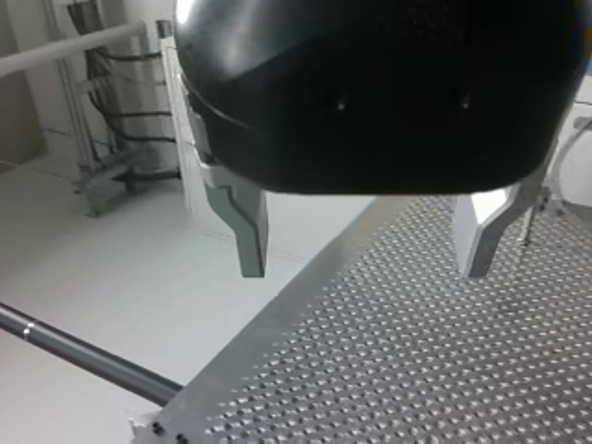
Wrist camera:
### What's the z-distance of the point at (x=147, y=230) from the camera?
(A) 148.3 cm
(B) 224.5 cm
B

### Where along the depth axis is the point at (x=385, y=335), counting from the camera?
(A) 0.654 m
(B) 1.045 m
A

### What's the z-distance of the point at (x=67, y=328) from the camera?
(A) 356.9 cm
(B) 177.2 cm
B

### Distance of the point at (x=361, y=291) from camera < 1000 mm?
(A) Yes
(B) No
A

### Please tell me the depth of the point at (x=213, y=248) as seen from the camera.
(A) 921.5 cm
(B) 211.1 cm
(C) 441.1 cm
B

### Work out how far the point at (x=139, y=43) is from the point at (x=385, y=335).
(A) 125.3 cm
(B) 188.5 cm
B

